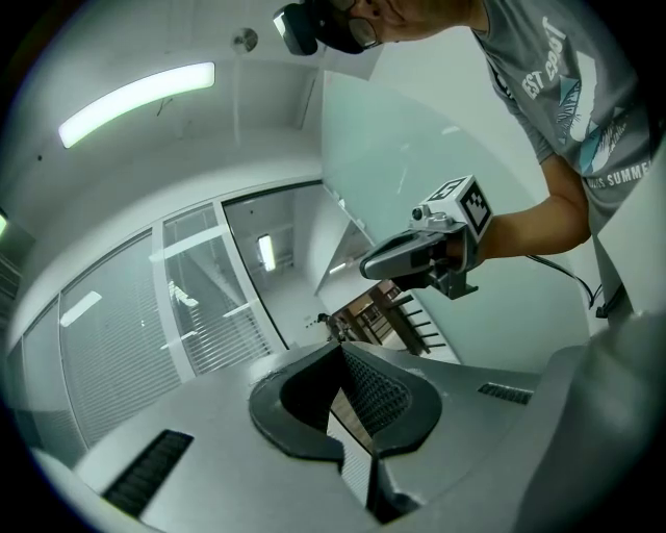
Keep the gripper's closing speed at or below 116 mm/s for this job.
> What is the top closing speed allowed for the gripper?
116 mm/s
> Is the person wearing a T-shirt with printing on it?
Yes, the grey T-shirt has lettering and a picture on it.
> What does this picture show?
It is a wide-angle view from a gripper in an indoor room, with a person at the upper right holding a handheld device that has a black-and-white marker cube on it.
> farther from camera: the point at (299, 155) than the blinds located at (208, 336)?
yes
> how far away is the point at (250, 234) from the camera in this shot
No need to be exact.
roughly 2.93 metres
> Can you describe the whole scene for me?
A fisheye camera looks out past a gripper's dark jaws into a bright room with white walls and a long ceiling light. On the left are glass panels with blinds, and an opening beside them leads to another area. On the right, a person in a grey printed T-shirt holds a handheld device in front of a pale green panel.
